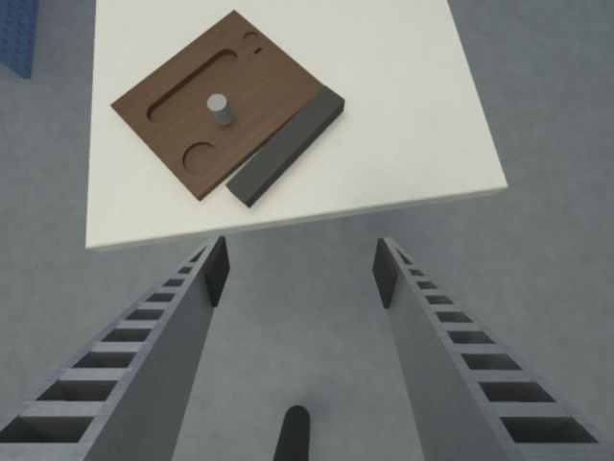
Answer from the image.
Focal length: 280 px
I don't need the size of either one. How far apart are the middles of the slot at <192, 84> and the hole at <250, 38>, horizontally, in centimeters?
10.1 cm
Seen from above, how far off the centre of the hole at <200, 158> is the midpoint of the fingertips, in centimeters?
19.7 cm
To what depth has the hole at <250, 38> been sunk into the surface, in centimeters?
0.3 cm
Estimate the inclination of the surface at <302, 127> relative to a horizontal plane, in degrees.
0°
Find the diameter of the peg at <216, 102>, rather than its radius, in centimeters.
2.2 cm
